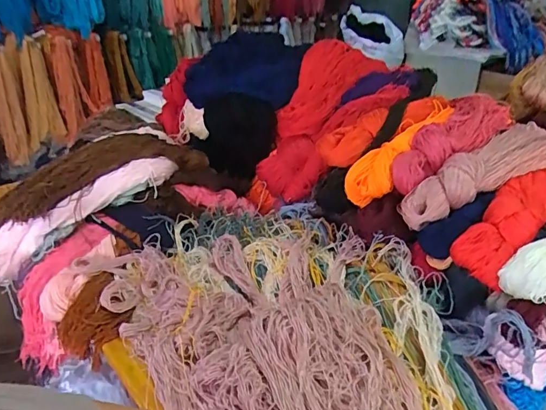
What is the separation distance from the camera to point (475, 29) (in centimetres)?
224.3

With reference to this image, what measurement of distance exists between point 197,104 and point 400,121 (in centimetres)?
47.7

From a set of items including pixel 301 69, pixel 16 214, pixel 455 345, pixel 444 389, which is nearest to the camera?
pixel 444 389

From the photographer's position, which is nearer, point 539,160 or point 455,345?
point 455,345

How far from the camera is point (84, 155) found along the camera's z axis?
0.770 meters

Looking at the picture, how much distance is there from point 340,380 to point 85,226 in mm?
494

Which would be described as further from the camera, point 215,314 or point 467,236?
point 215,314

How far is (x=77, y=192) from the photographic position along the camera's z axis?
28.88 inches

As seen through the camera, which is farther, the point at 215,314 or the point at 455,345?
the point at 215,314

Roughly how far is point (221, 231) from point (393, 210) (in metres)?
0.309

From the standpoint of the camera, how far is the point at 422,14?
7.608 feet

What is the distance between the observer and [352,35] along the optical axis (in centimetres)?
243.4

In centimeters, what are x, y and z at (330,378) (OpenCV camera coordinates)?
(6.5, 19.8, 49.1)

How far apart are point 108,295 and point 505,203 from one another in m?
0.589

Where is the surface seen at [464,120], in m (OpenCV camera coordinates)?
(0.295, -0.130, 0.659)

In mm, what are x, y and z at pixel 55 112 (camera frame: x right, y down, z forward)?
(-1271, -541, 2552)

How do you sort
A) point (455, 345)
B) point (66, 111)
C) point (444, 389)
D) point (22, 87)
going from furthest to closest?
point (66, 111) → point (22, 87) → point (455, 345) → point (444, 389)

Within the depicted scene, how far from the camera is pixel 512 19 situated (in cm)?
222.4

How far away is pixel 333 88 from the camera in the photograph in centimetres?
84.7

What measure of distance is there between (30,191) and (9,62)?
1779mm

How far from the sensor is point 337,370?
1.637 feet

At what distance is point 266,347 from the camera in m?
0.522

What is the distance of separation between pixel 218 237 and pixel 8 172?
6.957 feet
